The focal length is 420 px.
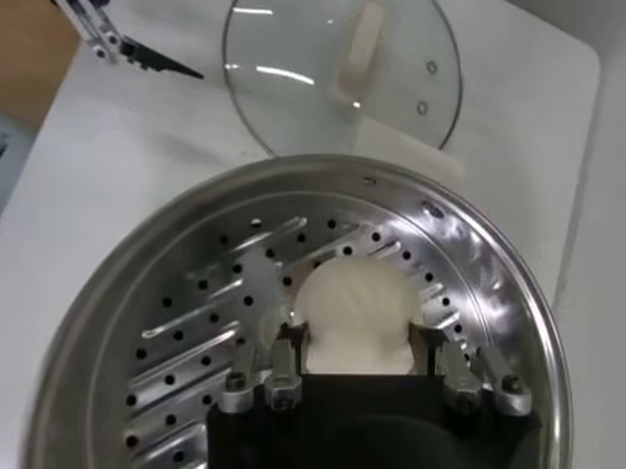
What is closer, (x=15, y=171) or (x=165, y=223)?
(x=165, y=223)

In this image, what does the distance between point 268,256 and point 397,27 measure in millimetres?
362

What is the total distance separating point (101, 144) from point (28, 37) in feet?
3.216

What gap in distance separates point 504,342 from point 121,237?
1.159 ft

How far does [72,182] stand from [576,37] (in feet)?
2.312

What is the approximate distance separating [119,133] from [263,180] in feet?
0.855

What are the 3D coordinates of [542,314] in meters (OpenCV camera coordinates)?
(0.144, 0.050, 0.255)

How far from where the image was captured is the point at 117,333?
0.256m

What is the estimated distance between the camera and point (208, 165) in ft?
1.459

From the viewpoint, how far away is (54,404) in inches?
8.03

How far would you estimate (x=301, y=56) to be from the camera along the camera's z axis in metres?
0.476

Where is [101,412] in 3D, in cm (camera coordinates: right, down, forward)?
(-12.3, 10.4, 25.2)

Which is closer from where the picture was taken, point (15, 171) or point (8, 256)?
point (8, 256)

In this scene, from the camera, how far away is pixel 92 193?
0.422m

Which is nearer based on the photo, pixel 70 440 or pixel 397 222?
pixel 70 440

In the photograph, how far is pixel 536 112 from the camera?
1.747ft

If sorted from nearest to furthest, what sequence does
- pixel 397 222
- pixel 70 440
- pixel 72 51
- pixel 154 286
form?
pixel 70 440 → pixel 154 286 → pixel 397 222 → pixel 72 51

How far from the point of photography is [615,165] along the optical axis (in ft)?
1.569

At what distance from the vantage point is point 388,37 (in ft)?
1.642

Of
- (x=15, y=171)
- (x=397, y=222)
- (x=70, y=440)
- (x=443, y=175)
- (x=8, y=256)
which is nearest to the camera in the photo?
(x=70, y=440)

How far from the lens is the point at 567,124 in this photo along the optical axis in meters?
0.541

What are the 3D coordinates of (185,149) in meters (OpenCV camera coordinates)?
(-0.130, -0.087, 0.443)
